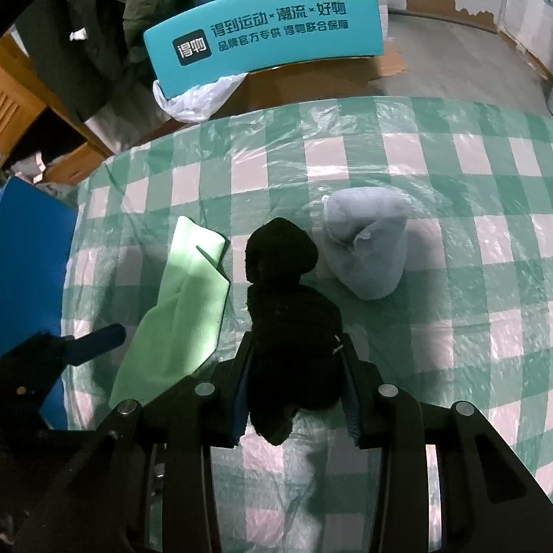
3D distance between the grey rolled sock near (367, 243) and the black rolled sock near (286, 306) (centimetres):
5.4
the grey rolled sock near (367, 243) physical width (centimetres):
4.7
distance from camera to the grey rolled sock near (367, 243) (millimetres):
127
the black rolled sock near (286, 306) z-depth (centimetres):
10.1
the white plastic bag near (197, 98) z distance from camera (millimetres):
313
